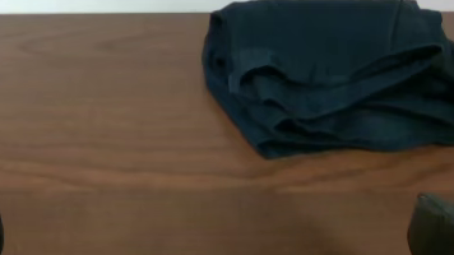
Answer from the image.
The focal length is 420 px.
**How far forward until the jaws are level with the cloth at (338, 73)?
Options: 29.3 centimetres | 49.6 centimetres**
29.3 centimetres

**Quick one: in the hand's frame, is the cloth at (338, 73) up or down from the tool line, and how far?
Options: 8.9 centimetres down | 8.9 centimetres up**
8.9 centimetres down

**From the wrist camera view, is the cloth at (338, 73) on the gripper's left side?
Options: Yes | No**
No

